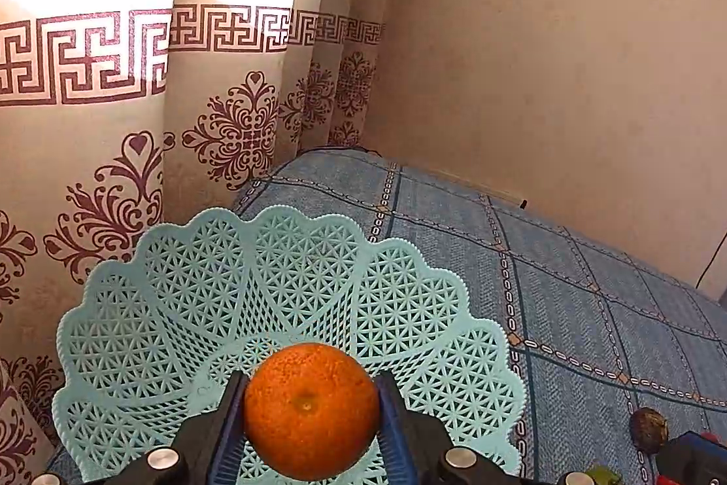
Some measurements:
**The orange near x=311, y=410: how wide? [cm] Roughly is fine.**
I'd put it at 3 centimeters.

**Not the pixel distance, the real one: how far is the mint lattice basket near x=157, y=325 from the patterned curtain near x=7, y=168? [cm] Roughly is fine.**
Close to 14 centimeters.

